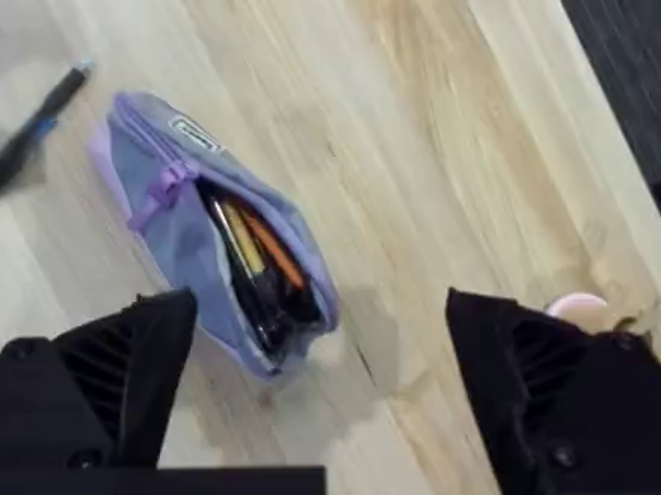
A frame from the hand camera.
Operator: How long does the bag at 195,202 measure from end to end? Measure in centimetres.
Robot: 21.1
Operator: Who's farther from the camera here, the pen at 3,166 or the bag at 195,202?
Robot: pen
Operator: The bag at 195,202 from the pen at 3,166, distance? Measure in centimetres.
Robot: 17.3
